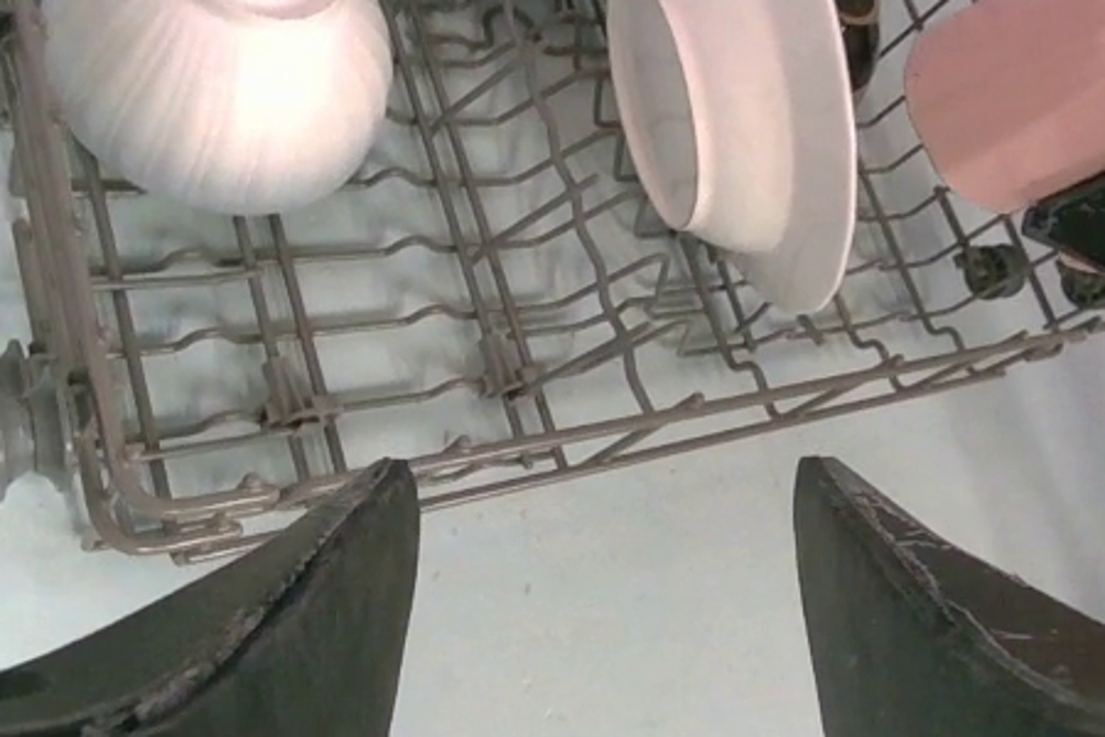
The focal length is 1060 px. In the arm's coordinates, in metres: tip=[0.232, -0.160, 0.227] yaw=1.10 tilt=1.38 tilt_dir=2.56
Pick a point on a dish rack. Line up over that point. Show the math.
Dish rack: pixel (465, 325)
Spot straight below the gripper: (228, 695)
Offset right in the picture ≈ 0.066 m
Offset up in the picture ≈ 0.144 m
Picture right, in the arm's axes = (cos(yaw), sin(yaw)) = (cos(1.10), sin(1.10)) = (0.454, 0.891)
Picture up, in the arm's axes = (-sin(yaw), cos(yaw)) = (-0.891, 0.454)
Move = offset right * picture right + offset up * picture up = 0.066 * (0.454, 0.891) + 0.144 * (-0.891, 0.454) = (-0.098, 0.124) m
Goal = tip + move = (0.232, -0.160) + (-0.098, 0.124) = (0.134, -0.036) m
Distance to move = sqrt((-0.098)^2 + 0.124^2) = 0.158 m
Already lined up (within 0.02 m)? 0.158 >= 0.02, so no
